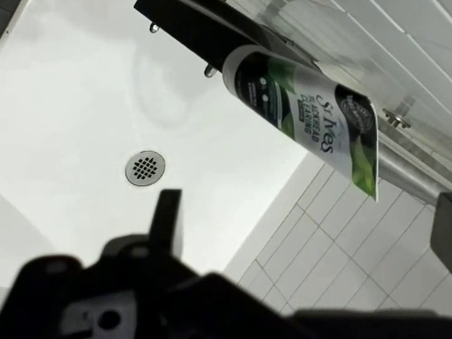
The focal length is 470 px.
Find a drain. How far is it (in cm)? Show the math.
Position in the image: (145, 169)
Endpoints: (125, 168), (164, 168)
Apparent size = 164 − 125 = 39 px
Real size ≈ 11.7 cm
Depth = focal length × real size / apparent size = 470 × 11.7 / 39 = 141.0 cm
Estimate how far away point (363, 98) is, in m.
0.27
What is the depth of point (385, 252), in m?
1.23
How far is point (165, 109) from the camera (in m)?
1.30
